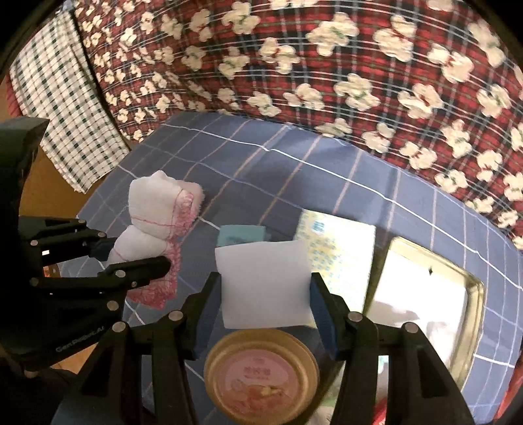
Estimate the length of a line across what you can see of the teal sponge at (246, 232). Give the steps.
Real span: about 6.9 cm
Edge pixels: (217, 236), (266, 230)
Span in the image = sqrt((266 - 217)^2 + (236 - 230)^2) = 49 px
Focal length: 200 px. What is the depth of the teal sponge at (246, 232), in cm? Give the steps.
Depth = focal length * real span / span in the image = 200 * 6.9 / 49 = 28.2 cm
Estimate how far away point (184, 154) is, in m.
0.396
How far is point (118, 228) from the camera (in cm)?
31.6
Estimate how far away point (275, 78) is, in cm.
29.7
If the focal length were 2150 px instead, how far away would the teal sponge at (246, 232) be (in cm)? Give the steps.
Depth = focal length * real span / span in the image = 2150 * 6.9 / 49 = 302.8 cm
